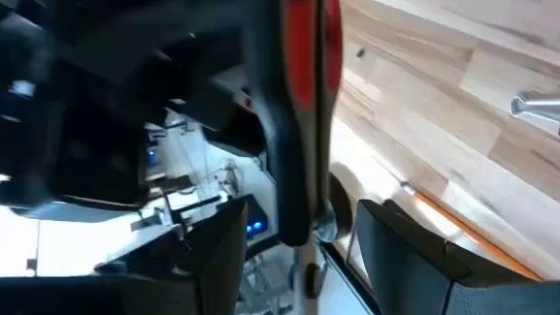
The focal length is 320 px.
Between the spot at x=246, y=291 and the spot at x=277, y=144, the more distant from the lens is the spot at x=246, y=291.
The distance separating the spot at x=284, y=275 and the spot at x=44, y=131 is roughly 3.93 m.
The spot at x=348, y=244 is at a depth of 0.52 m.
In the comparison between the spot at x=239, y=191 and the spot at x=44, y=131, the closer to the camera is the spot at x=44, y=131.
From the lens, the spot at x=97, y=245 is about 4.19 m away.
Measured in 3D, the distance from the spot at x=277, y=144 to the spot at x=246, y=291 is 3.84 m.
